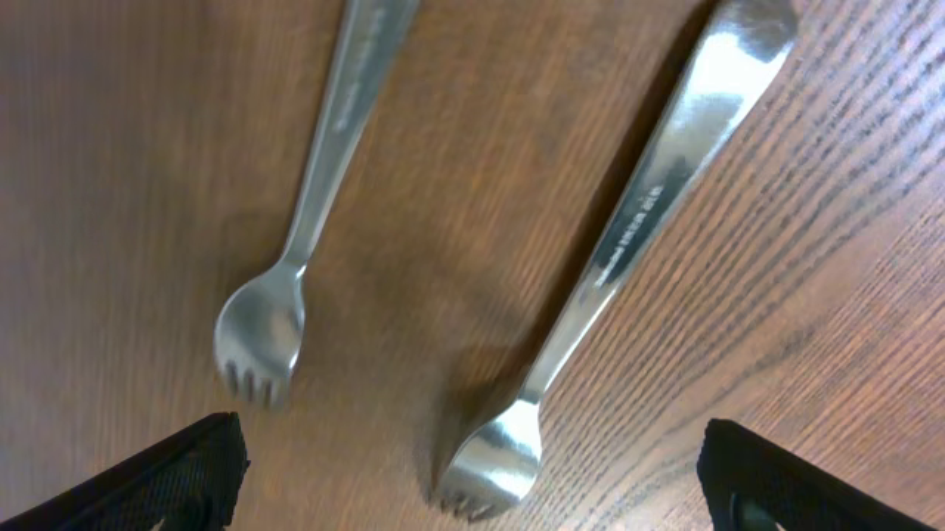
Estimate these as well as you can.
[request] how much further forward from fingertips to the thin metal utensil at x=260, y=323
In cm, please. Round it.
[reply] 6 cm
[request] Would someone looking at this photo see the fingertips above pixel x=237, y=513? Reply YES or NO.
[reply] YES
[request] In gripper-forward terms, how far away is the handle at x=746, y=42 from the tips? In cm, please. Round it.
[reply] 4 cm
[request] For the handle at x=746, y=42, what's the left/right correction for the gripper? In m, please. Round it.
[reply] 0.06 m right
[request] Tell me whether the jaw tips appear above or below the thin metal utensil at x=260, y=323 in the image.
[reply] below
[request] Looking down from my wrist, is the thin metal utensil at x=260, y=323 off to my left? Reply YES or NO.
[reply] YES
